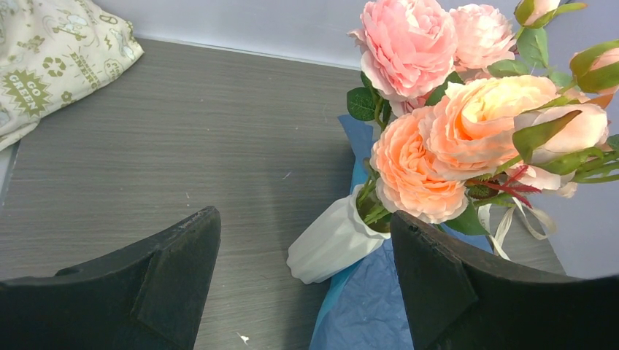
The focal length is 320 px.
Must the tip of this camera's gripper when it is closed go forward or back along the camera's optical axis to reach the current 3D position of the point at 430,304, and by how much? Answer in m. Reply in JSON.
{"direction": "back", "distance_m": 0.051}

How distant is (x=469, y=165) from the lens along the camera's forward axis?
0.546ft

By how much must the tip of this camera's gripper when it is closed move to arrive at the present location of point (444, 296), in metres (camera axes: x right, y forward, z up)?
(0.040, -0.061, -0.016)

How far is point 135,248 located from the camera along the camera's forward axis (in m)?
0.094

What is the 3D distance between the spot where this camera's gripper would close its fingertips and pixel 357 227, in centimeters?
20.8

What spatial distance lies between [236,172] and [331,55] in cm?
43.5

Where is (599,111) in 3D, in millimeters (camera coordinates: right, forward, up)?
(103, 111, 23)

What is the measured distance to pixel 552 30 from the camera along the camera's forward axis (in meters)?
0.812

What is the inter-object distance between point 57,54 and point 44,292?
0.610 metres

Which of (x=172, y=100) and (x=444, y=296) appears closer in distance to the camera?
(x=444, y=296)

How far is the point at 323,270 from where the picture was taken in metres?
0.449

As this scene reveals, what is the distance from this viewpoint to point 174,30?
678 millimetres

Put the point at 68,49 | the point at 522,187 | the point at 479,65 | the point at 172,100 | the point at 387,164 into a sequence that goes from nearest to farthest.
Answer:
1. the point at 522,187
2. the point at 387,164
3. the point at 479,65
4. the point at 68,49
5. the point at 172,100

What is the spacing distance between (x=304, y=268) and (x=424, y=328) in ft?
1.290

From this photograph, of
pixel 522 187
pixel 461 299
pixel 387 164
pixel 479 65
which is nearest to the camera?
pixel 461 299

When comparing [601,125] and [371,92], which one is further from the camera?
[371,92]

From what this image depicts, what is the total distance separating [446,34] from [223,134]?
48.5 centimetres

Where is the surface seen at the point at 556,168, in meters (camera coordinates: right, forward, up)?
(0.097, 0.122, 0.003)

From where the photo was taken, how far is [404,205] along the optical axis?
0.198 m

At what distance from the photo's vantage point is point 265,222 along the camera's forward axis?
1.830 ft

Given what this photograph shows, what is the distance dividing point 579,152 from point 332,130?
0.613 m

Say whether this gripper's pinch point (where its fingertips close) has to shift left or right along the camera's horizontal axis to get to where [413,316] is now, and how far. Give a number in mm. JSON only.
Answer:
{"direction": "right", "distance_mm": 40}

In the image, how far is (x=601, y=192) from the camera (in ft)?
2.340

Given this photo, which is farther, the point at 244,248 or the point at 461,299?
the point at 244,248

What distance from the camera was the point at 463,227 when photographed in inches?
8.30

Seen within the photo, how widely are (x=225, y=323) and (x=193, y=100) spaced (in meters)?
0.420

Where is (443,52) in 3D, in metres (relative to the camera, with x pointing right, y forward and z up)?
(0.088, 0.206, 0.082)
